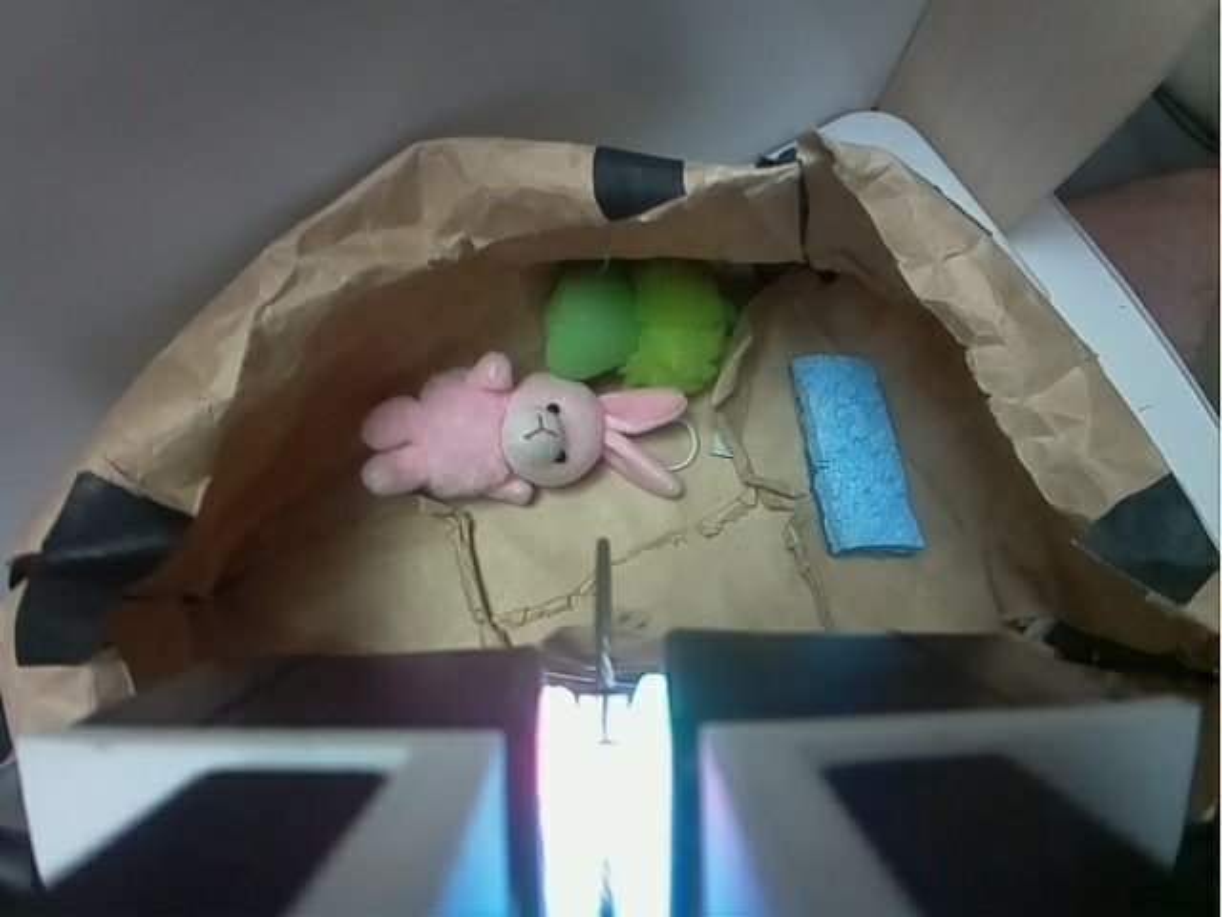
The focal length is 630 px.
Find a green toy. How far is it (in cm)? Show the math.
Pixel: (652, 323)
Endpoints: (547, 313), (729, 331)
Size in pixels = √((729 - 547)² + (331 - 313)²) = 183 px
Real size ≈ 6.2 cm
Distance = focal length · real size / size in pixels = 630 · 6.2 / 183 = 21.3 cm
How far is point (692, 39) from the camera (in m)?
0.176
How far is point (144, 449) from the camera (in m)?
0.127
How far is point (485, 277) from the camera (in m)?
0.202
